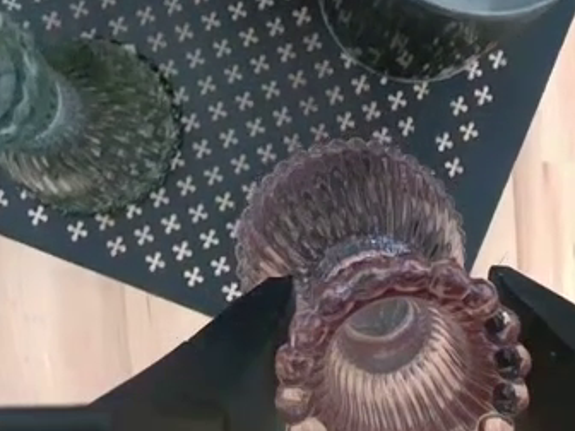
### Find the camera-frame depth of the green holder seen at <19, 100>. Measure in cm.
13.4 centimeters.

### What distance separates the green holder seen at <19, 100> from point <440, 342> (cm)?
10.9 centimeters.

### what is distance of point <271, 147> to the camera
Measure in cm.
22.2 centimeters.

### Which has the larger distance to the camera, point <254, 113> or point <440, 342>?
Point <254, 113>.

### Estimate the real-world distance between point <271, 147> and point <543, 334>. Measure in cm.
15.7 centimeters.

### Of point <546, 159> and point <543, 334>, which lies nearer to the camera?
Point <543, 334>.

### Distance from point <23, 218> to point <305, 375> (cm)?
17.6 centimeters.

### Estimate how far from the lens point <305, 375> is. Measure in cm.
8.4 centimeters.

